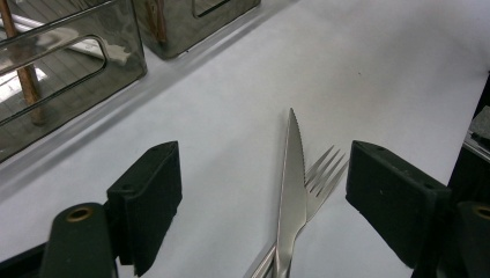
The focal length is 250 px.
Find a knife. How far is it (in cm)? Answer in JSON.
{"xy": [291, 222], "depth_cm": 18.0}
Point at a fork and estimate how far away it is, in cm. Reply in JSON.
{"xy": [320, 183], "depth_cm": 20.2}
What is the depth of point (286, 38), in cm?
27.8
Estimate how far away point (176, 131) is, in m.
0.204
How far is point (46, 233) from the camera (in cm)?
15.6
